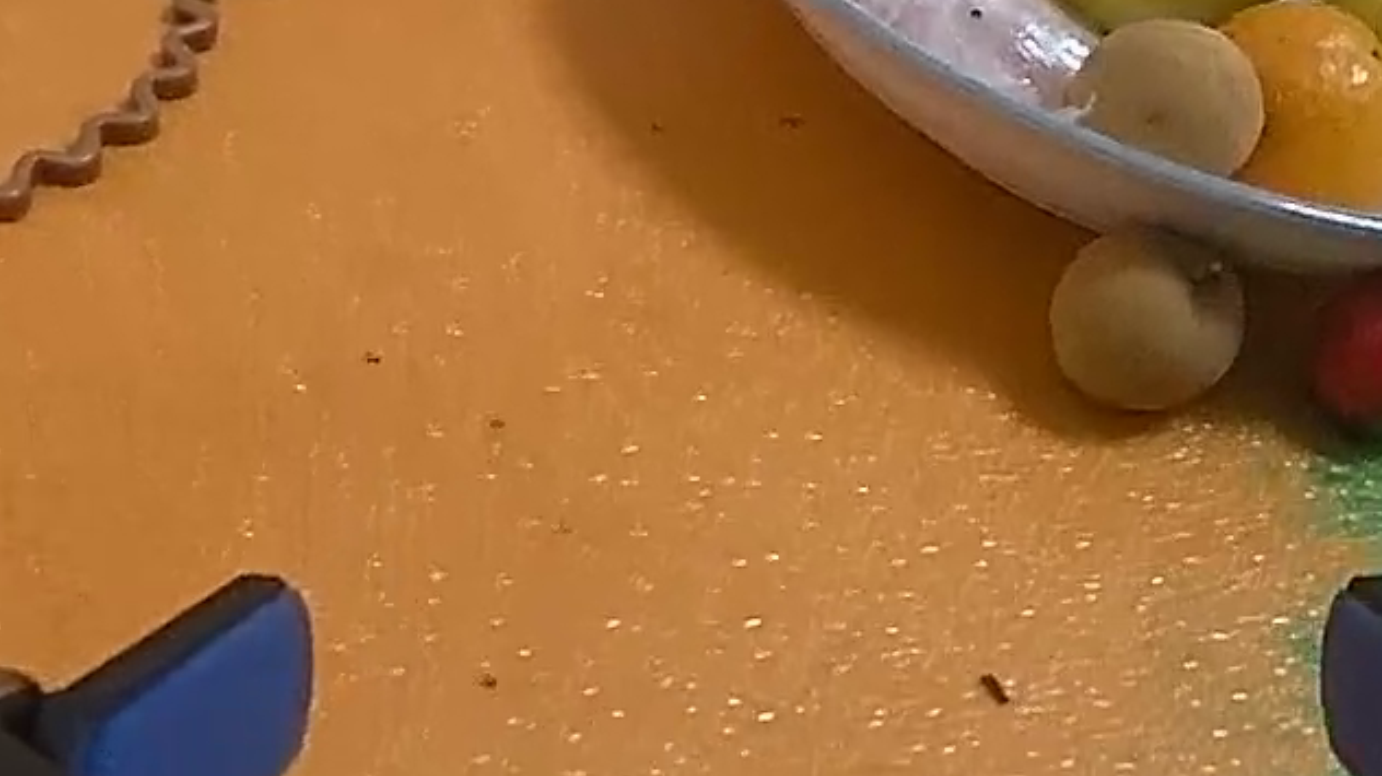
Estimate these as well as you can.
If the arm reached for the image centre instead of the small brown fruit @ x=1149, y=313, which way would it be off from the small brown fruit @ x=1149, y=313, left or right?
Left

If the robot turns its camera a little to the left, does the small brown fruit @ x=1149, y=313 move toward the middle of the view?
No

